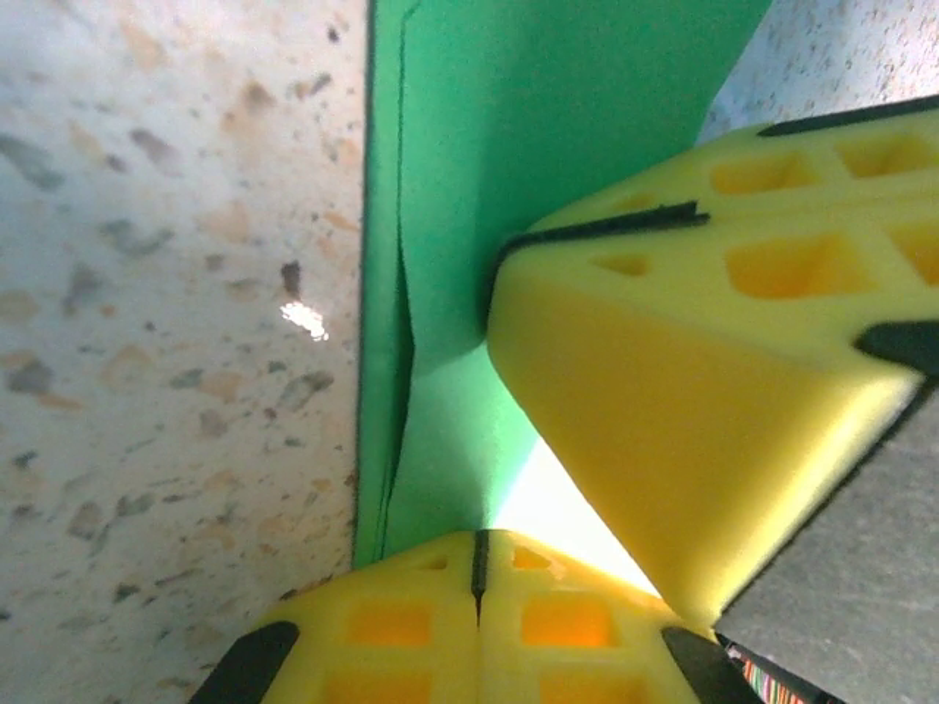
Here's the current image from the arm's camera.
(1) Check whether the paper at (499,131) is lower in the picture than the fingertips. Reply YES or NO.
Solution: NO.
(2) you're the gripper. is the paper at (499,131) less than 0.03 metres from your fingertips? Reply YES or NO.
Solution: NO.
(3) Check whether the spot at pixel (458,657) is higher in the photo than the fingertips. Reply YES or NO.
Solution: NO.
